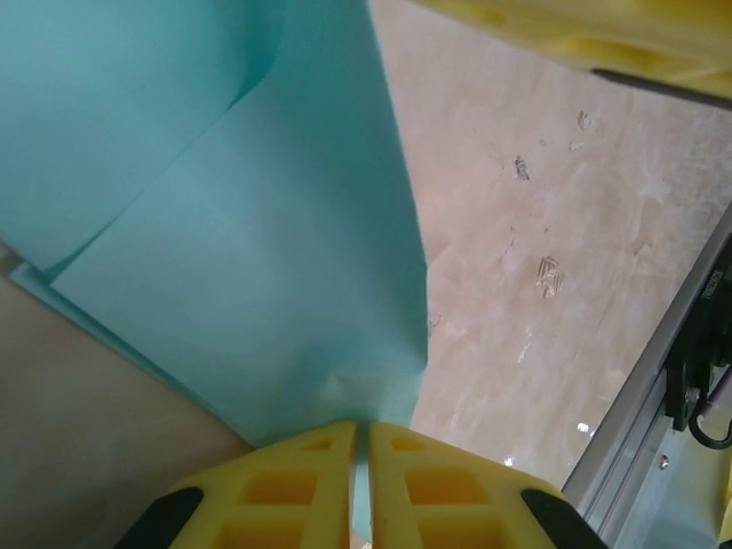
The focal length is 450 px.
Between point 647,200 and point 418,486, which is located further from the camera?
point 647,200

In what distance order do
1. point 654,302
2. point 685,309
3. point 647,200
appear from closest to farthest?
point 647,200 < point 654,302 < point 685,309

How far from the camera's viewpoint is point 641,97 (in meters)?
0.19

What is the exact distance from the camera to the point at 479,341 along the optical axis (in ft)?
0.43

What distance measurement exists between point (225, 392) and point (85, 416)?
0.80 inches

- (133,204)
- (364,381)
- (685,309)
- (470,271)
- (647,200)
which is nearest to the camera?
(133,204)

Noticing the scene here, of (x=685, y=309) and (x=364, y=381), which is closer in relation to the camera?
(x=364, y=381)

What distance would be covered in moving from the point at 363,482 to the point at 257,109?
76 mm

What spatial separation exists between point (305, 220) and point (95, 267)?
3.3 cm

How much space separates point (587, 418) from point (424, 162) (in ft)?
0.53

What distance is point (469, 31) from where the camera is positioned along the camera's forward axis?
0.11 meters

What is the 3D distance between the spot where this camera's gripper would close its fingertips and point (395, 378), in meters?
0.02

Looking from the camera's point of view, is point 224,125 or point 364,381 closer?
point 224,125

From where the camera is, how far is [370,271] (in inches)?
3.58

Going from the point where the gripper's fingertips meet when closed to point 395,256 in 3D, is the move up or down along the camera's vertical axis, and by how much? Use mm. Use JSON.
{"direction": "up", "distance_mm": 39}

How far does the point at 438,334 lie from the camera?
117mm

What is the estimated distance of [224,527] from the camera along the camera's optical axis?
5.7cm

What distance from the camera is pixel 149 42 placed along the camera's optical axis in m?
0.06

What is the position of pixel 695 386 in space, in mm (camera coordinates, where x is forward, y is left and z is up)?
(315, -239, -76)

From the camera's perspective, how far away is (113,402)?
65 millimetres

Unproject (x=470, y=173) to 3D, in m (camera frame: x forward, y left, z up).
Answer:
(0.116, -0.029, 0.027)

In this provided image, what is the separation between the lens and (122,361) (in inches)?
2.58

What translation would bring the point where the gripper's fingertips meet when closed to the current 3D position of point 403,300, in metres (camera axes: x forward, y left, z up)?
(0.005, -0.009, 0.029)

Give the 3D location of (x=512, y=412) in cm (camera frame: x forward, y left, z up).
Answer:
(15.1, -5.2, -4.5)

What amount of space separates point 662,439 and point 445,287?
0.973ft

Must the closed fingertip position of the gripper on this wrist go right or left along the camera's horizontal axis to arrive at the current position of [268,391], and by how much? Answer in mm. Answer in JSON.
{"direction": "left", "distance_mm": 17}

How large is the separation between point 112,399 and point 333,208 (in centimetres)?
4.7
